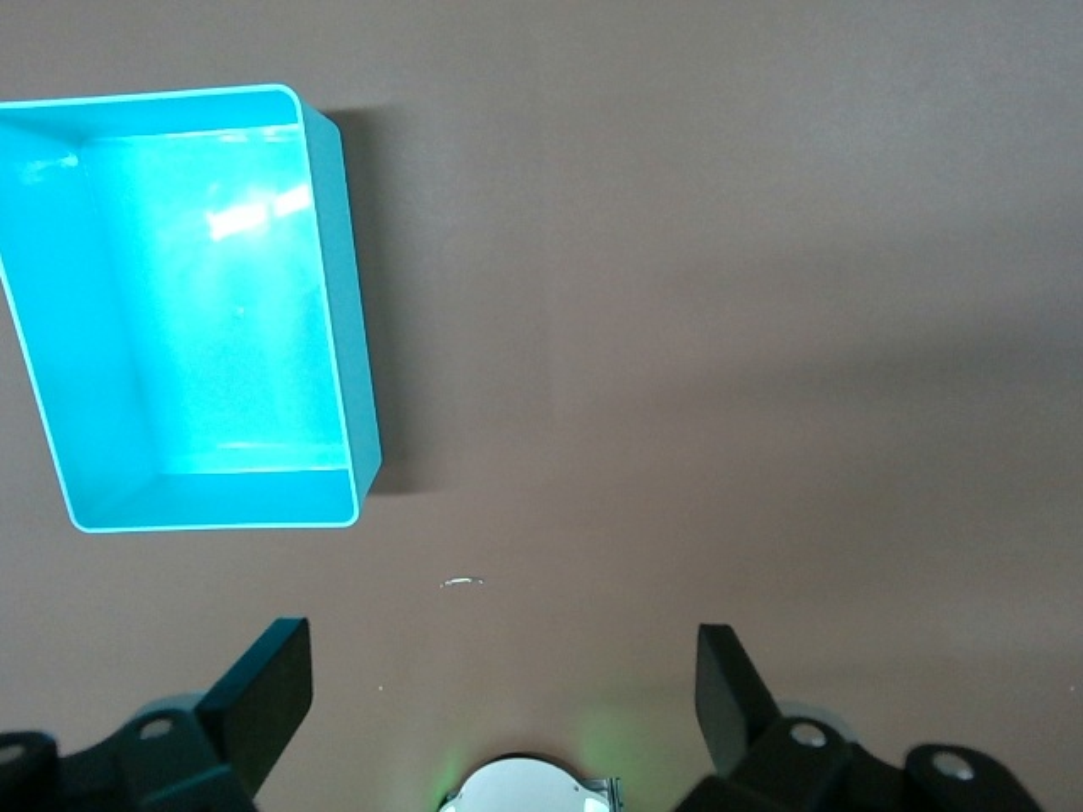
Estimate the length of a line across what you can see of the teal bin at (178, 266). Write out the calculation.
True span ~ 32.8 cm
Edge pixels: (172, 91), (201, 527)
Span in pixels = sqrt((201 - 172)**2 + (527 - 91)**2) = 437 px
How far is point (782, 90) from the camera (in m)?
0.507
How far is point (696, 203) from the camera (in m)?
0.534
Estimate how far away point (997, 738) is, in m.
0.668
